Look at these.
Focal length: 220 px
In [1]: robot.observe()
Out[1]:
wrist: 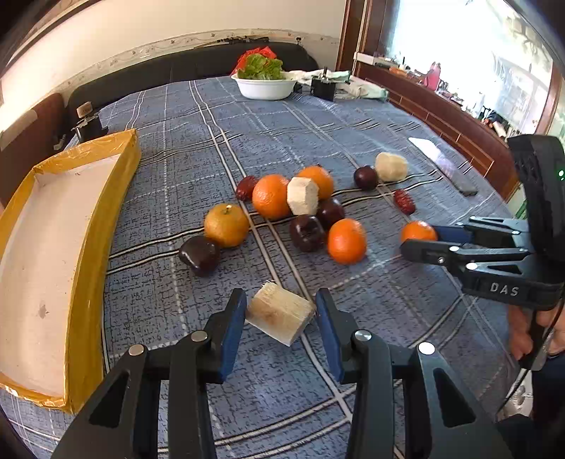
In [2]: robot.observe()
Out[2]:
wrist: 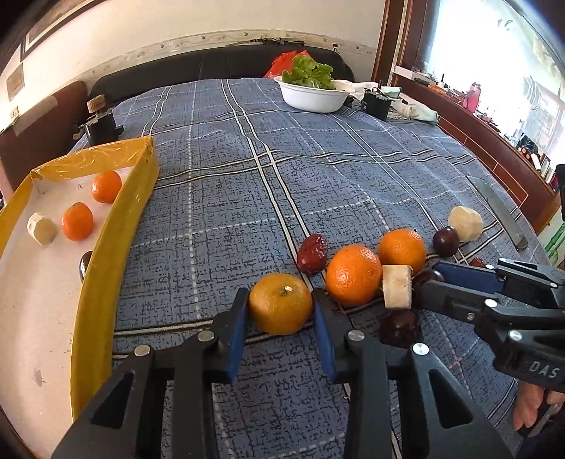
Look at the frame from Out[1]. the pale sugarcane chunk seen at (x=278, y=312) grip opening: 32 mm
